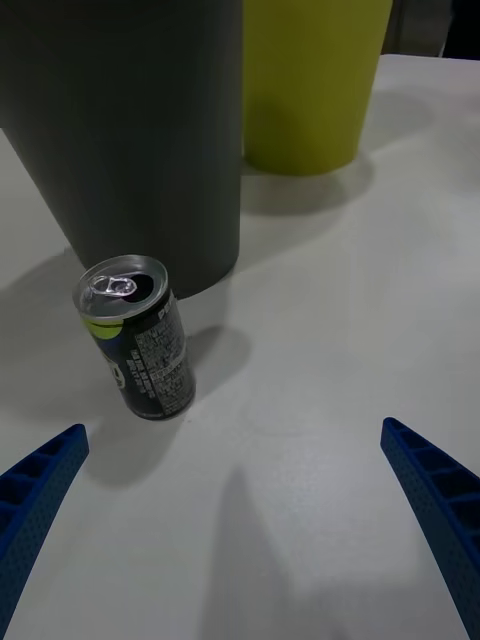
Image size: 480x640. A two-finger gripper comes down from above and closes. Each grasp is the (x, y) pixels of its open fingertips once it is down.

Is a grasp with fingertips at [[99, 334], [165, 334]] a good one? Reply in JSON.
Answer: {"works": false, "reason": "too_narrow"}

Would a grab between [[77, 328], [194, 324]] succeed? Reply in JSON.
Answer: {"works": true}

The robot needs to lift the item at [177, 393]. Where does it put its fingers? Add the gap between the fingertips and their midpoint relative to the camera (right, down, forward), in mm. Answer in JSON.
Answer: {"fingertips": [[73, 345], [193, 301]], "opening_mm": 75, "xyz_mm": [-62, 0, 237]}

